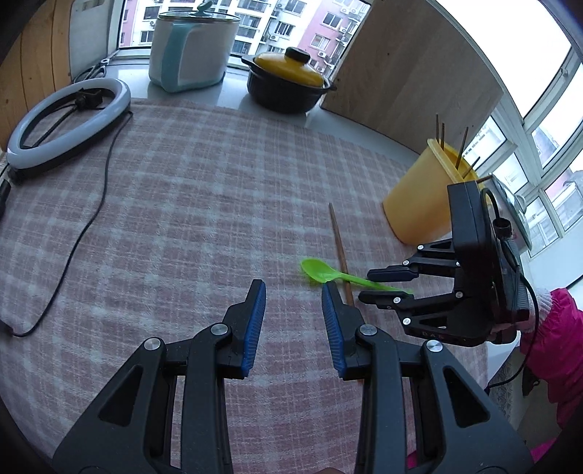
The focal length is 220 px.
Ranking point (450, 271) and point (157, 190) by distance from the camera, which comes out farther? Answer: point (157, 190)
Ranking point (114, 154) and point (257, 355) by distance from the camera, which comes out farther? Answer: point (114, 154)
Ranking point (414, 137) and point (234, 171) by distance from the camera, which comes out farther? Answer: point (414, 137)
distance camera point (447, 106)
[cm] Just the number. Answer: 46.8
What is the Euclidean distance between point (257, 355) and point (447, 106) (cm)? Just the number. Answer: 74.3
